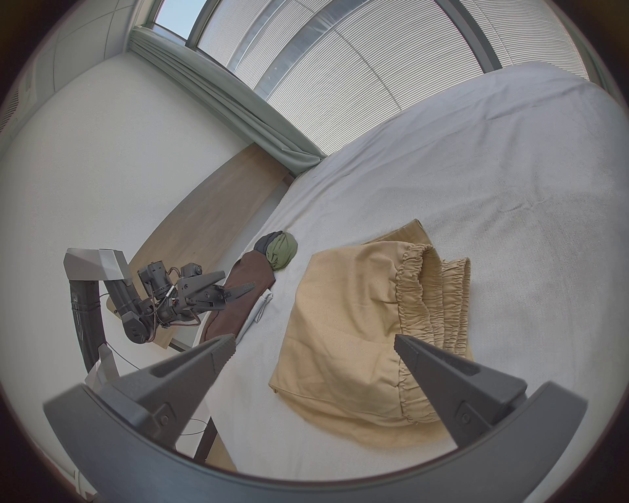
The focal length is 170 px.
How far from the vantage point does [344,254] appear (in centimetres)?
25.6

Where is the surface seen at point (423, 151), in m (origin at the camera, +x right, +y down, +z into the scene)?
(0.268, -0.245, 0.332)

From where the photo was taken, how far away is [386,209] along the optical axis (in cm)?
30.8

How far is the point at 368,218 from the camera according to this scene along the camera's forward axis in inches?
13.02

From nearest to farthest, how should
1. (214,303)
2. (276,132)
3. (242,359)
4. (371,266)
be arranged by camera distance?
1. (371,266)
2. (214,303)
3. (242,359)
4. (276,132)

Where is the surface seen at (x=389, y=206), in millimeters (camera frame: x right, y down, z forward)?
(148, -89, 307)

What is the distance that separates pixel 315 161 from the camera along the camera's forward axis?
3.823ft

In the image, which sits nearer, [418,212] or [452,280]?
[452,280]

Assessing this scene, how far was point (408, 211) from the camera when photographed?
0.859 ft

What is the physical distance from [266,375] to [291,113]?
141.8 centimetres

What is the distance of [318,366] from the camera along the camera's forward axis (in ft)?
0.531

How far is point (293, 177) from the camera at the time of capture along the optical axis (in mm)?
1380

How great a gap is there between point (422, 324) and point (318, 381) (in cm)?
11.8

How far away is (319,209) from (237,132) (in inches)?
46.32

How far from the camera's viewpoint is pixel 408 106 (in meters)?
0.748

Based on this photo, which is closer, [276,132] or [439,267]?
[439,267]

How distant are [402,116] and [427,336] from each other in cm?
97.2

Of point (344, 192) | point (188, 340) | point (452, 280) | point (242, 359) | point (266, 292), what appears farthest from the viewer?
point (188, 340)

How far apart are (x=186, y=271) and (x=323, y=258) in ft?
0.846

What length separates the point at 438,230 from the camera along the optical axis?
0.198 meters

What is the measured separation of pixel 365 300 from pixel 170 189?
3.846 feet

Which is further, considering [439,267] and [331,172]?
[331,172]

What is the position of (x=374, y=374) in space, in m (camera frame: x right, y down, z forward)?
(0.049, 0.098, 0.114)
